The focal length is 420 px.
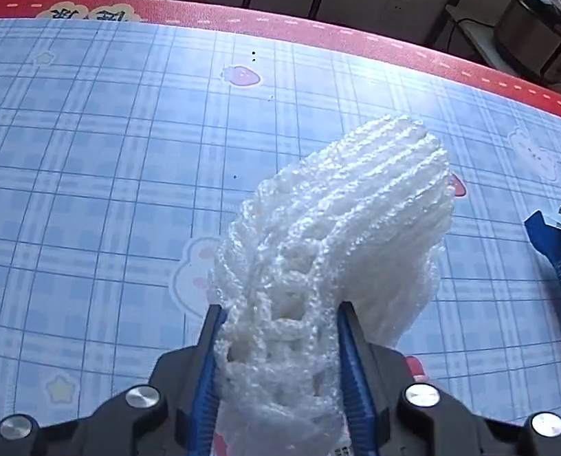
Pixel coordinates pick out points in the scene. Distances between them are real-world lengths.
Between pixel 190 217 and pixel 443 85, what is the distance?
0.926ft

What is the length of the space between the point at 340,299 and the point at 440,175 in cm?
5.9

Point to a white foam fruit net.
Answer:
(333, 240)

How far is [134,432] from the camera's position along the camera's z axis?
68 millimetres

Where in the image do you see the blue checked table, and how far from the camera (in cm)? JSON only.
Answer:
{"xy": [6, 199], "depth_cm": 21.7}

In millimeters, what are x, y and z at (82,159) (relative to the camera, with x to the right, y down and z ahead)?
(-124, -42, 243)

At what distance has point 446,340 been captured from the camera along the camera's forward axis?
24.2 cm

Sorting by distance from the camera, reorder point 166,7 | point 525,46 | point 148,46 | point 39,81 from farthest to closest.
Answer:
point 525,46 → point 166,7 → point 148,46 → point 39,81

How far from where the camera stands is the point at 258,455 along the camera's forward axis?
0.109 metres

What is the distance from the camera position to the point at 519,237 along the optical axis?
0.301 m

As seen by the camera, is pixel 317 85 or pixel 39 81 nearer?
pixel 39 81

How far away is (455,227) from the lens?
0.289 metres

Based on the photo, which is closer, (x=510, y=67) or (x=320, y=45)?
(x=320, y=45)

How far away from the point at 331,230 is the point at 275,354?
3.7 cm

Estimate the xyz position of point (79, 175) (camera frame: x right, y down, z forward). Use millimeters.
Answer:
(-123, -31, 237)

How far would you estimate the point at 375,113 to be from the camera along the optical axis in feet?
1.076

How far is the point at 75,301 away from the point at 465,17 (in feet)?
4.603

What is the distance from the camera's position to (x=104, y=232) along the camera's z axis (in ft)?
0.737

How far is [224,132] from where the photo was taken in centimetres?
28.0
